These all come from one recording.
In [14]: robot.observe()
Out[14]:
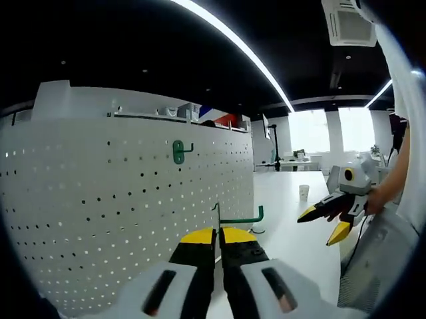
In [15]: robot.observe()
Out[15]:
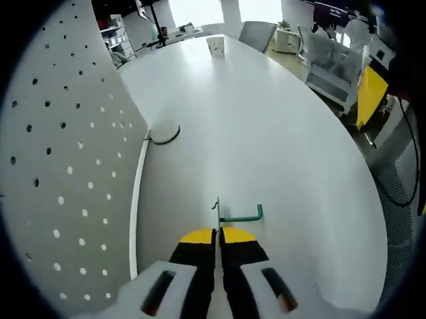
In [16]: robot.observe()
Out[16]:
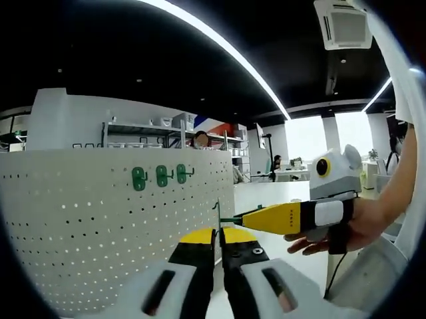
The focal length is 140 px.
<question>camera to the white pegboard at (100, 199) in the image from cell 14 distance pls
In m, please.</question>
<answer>0.14 m</answer>
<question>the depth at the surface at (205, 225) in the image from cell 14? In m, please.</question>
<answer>0.31 m</answer>
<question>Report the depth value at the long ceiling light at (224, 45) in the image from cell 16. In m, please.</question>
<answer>1.39 m</answer>
